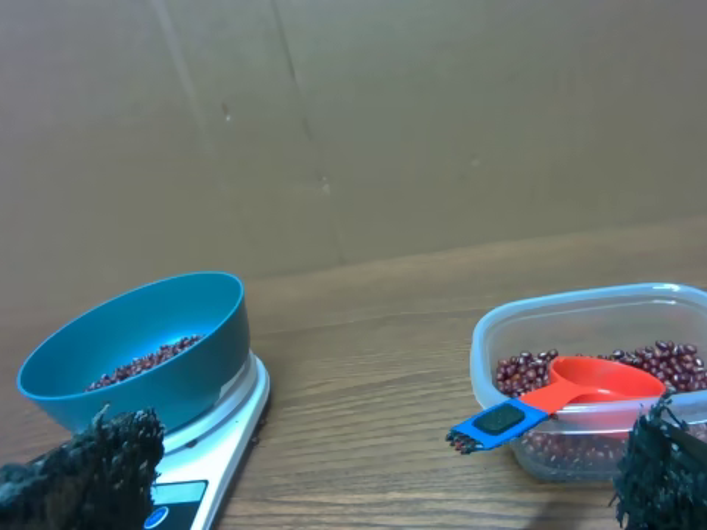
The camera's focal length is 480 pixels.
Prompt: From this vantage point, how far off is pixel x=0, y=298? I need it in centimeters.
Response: ~81.8 cm

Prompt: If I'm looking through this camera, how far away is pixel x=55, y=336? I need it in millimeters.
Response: ~412 mm

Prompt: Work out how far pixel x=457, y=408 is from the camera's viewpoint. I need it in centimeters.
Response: ~35.9 cm

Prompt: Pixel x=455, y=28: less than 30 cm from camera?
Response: no

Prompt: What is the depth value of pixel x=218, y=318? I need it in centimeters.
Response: ~45.2 cm

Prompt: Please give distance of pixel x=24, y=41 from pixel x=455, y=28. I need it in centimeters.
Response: ~52.9 cm

